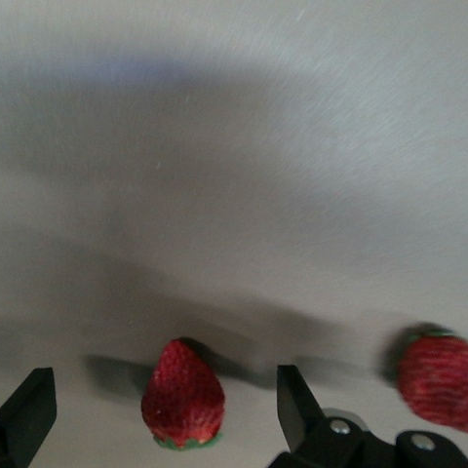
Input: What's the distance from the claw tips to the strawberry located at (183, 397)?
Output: That's about 28 millimetres.
